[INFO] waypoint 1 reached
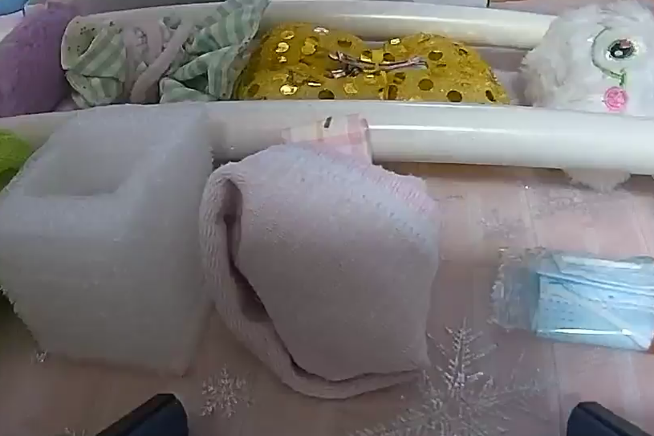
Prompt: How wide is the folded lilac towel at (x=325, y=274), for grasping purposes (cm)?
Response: around 5.9 cm

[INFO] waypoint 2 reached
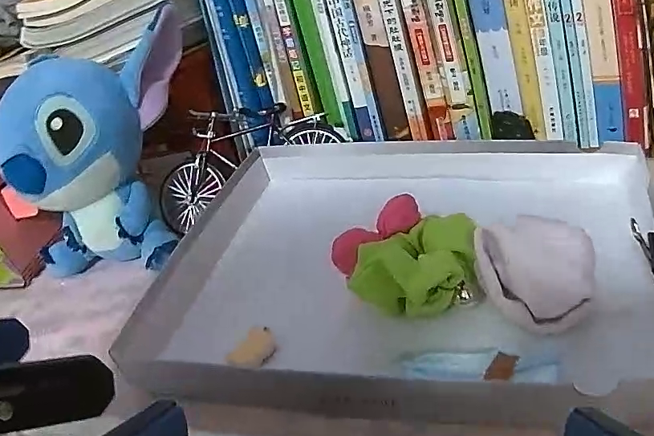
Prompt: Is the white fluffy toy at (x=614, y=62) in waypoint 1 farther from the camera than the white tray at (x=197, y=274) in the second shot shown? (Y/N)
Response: N

